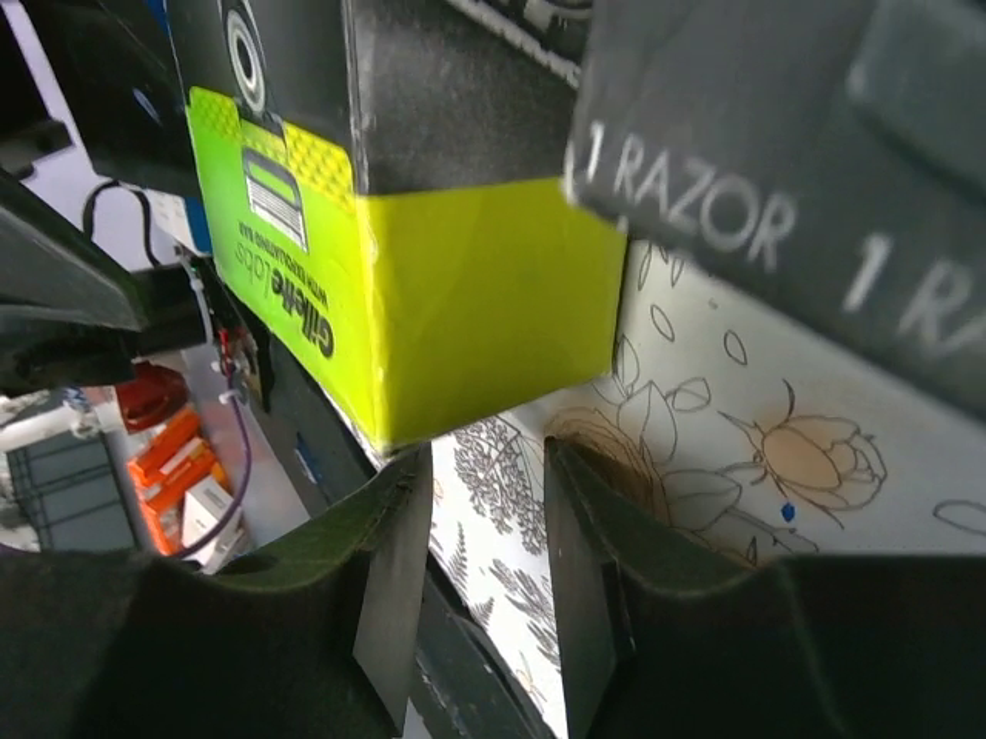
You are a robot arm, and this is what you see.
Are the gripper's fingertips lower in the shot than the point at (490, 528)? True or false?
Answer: false
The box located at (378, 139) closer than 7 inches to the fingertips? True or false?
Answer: true
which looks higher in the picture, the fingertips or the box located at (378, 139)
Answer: the box located at (378, 139)
